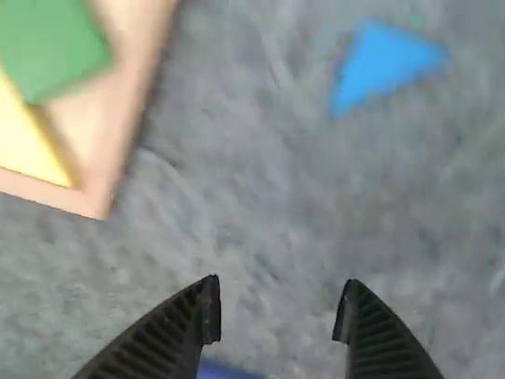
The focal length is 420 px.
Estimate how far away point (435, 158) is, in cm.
17.7
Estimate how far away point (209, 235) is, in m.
0.181
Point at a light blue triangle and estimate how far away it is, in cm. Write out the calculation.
Location: (382, 61)
Endpoints: (361, 24), (392, 91)
Apparent span = √((392 - 361)² + (91 - 24)²) = 74 px
True span ≈ 2.8 cm
Depth = focal length · true span / apparent span = 420 · 2.8 / 74 = 15.9 cm
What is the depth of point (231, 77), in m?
0.162
